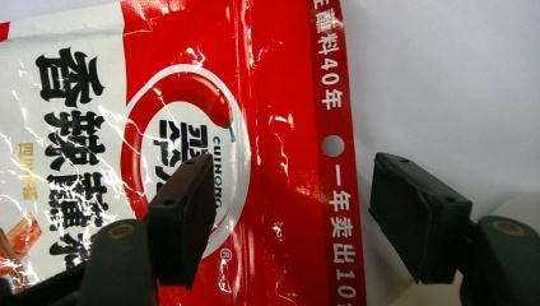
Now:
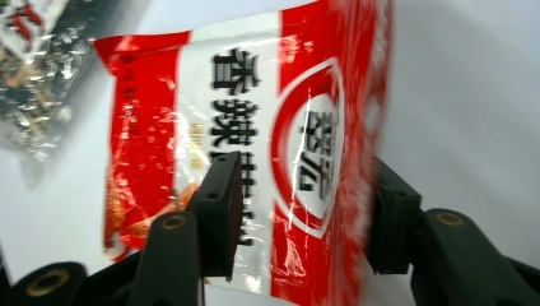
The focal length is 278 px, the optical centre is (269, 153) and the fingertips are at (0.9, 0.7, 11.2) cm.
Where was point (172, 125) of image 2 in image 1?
out of view
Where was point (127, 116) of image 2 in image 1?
out of view
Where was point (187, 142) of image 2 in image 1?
[13, 167]
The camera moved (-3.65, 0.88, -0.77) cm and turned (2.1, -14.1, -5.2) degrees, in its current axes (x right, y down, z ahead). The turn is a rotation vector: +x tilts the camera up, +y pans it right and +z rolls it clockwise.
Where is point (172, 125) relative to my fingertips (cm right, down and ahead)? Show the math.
In image 1: out of view, so can't triangulate
Estimated depth ≈ 15.9 cm
Right of the camera = (x - centre x) * depth / focal length = (172 - 269) * 15.9 / 278 = -5.5 cm
Down from the camera = (y - centre y) * depth / focal length = (125 - 153) * 15.9 / 278 = -1.6 cm
From the fingertips = (right, down, depth) - fingertips = (-5.5, -1.6, 15.9) - (0.9, 0.7, 11.2) = (-6.4, -2.3, 4.7) cm
Would closing now pinch that exact spot? no
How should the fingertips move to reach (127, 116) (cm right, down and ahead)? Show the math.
In image 1: out of view, so can't triangulate
Estimated depth ≈ 16.3 cm
Right of the camera = (x - centre x) * depth / focal length = (127 - 269) * 16.3 / 278 = -8.3 cm
Down from the camera = (y - centre y) * depth / focal length = (116 - 153) * 16.3 / 278 = -2.2 cm
From the fingertips = (right, down, depth) - fingertips = (-8.3, -2.2, 16.3) - (0.9, 0.7, 11.2) = (-9.2, -2.9, 5.1) cm
Would closing now pinch that exact spot? no
